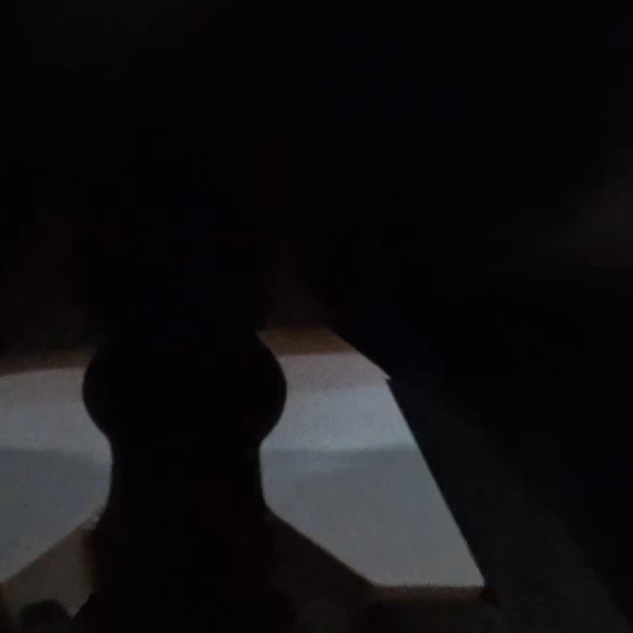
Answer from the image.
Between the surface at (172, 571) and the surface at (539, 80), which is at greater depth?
The surface at (172, 571).
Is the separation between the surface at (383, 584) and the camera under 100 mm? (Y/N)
Y.
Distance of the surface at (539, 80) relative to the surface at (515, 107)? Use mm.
4 mm.
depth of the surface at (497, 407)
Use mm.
145 mm.
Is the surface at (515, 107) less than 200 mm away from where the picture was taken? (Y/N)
Y.
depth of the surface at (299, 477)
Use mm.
78 mm.
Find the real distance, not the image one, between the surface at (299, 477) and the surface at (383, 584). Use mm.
18 mm.
